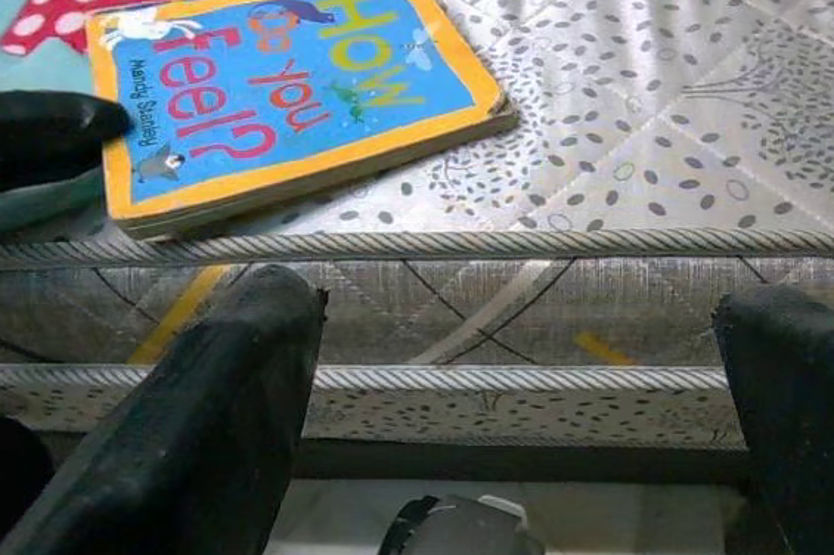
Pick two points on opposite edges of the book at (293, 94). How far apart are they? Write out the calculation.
True size ≈ 17.5 cm
Edge pixels: (135, 125), (480, 59)
Apparent size = sqrt((480 - 135)^2 + (125 - 59)^2) = 351 px
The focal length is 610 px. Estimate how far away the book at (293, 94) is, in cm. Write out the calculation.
Distance from the camera = focal length * true size / apparent size = 610 * 17.5 / 351 = 30.4 cm
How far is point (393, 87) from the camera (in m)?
0.304
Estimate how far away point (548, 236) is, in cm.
25.4
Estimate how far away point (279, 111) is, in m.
0.300
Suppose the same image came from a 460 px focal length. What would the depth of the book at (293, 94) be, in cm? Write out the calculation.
Distance from the camera = focal length * true size / apparent size = 460 * 17.5 / 351 = 22.9 cm
